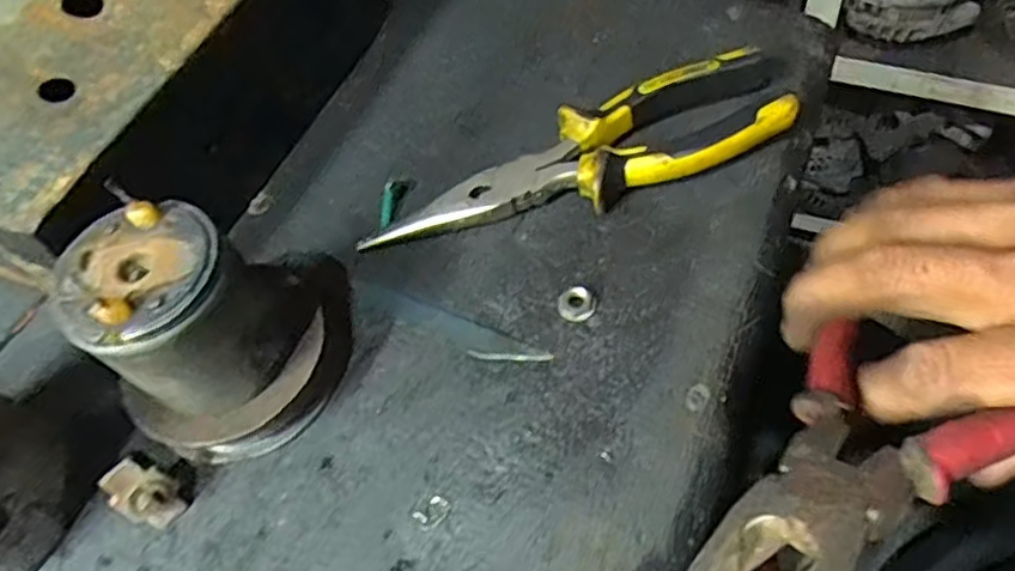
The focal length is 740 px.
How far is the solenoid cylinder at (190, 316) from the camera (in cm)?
25.3
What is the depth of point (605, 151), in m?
0.316
